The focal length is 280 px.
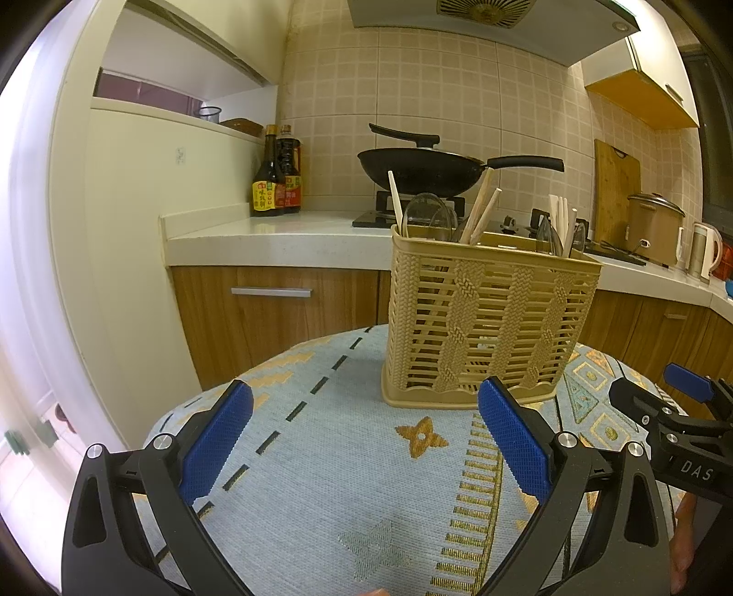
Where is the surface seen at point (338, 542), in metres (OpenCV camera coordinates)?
(-0.016, 0.141, 0.121)

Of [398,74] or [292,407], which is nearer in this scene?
[292,407]

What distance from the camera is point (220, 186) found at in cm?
58.6

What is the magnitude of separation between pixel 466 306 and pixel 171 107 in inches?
56.42

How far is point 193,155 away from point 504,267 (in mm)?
614

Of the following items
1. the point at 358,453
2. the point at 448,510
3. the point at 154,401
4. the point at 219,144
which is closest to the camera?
the point at 448,510

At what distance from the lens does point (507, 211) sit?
0.905m

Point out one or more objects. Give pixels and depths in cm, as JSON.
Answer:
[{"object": "tan plastic basket", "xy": [490, 321], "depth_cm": 19.8}, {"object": "round table", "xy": [321, 482], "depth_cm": 16.3}]

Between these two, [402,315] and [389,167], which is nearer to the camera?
[402,315]

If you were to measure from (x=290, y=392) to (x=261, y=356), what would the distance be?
0.940ft

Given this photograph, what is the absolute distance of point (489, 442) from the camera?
0.194 meters

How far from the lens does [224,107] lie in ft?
2.603

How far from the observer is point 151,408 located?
1.247 ft

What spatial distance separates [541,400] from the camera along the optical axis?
233 mm

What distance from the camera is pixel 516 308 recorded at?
19.3 centimetres

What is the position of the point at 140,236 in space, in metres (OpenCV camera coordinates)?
(-0.383, -0.115, 0.354)

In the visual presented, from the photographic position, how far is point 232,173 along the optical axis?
0.625 meters

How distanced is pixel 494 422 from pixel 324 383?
7.72 inches
